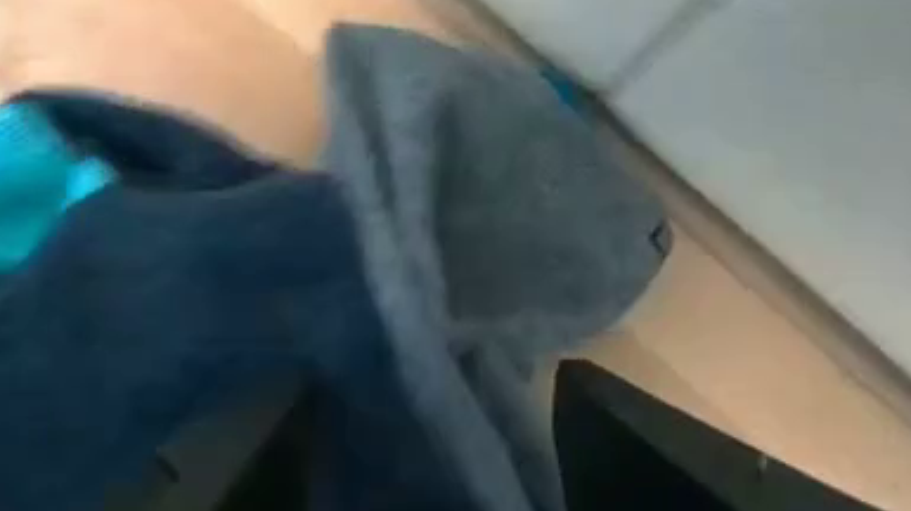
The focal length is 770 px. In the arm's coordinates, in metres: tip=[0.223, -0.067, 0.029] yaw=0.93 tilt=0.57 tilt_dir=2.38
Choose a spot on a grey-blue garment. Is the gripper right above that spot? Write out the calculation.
Grey-blue garment: pixel (417, 313)
Going straight down, the gripper lands at: (432, 396)
Error right in the picture ≈ -0.002 m
Error up in the picture ≈ 0.012 m
Picture right, in the arm's axes = (cos(yaw), sin(yaw)) = (cos(0.93), sin(0.93)) = (0.598, 0.802)
Picture up, in the arm's axes = (-sin(yaw), cos(yaw)) = (-0.802, 0.598)
Move = error right × picture right + error up × picture up = -0.002 × (0.598, 0.802) + 0.012 × (-0.802, 0.598) = (-0.011, 0.006) m
Goal = tip + move = (0.223, -0.067) + (-0.011, 0.006) = (0.212, -0.061) m
Distance to move = √((-0.011)² + 0.006²) = 0.013 m
Lined up (within 0.02 m)? 0.013 < 0.02, so yes
